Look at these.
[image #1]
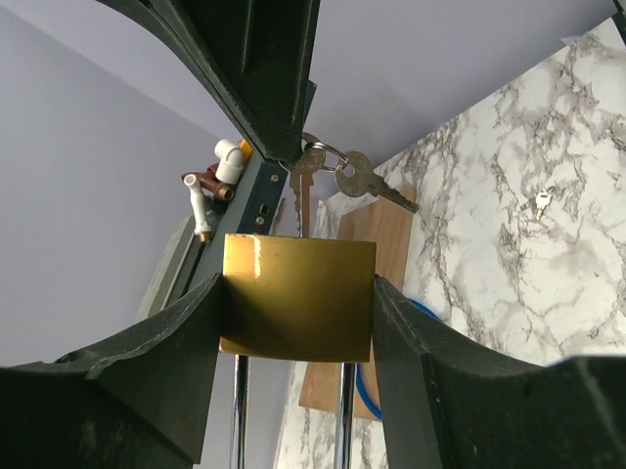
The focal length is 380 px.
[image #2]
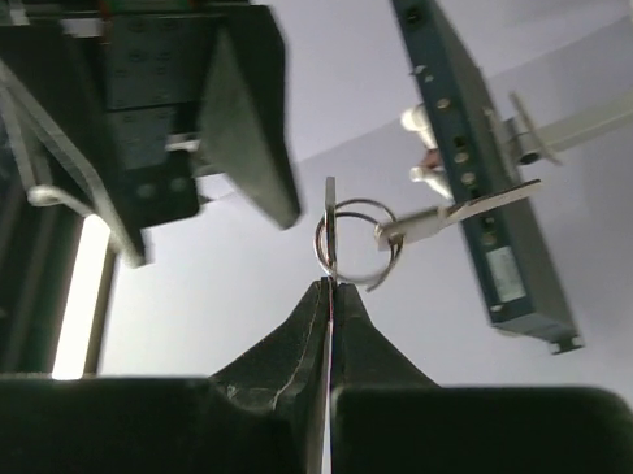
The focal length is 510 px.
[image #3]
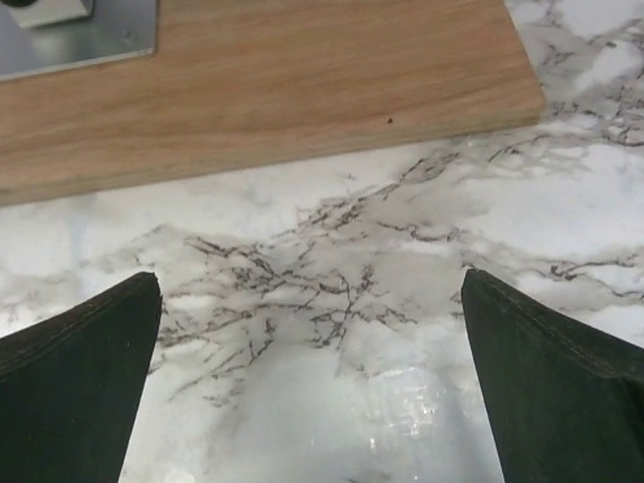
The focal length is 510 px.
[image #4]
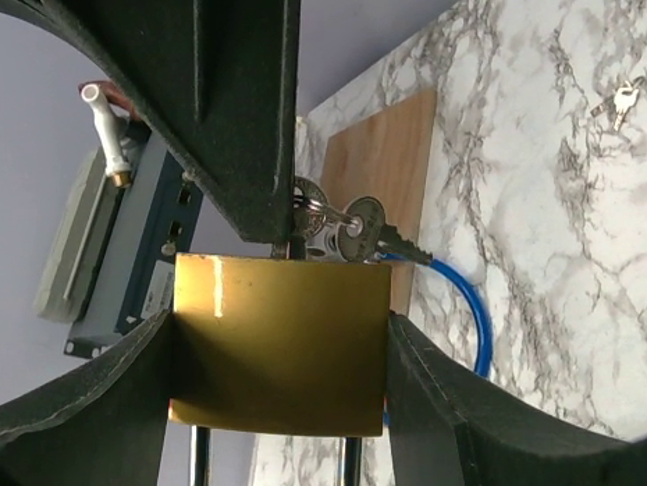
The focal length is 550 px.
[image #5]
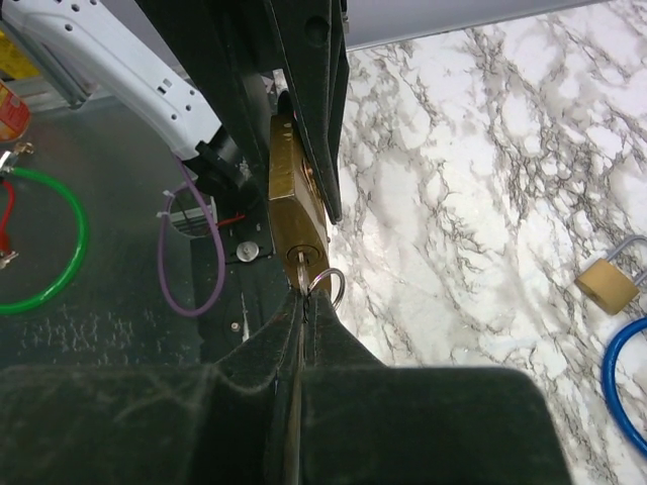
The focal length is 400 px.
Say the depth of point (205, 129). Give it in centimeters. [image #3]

22.8cm

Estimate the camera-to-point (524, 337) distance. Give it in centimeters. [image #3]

10.4cm

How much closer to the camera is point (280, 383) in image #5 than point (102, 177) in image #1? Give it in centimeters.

67.3cm

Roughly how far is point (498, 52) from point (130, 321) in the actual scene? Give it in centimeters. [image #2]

94.2cm

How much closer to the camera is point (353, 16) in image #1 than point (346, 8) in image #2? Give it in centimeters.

14.3cm

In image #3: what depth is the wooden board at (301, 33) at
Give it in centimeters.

24.5cm

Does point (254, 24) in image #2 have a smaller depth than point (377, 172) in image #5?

yes

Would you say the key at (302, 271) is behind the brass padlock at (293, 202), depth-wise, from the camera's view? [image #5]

yes

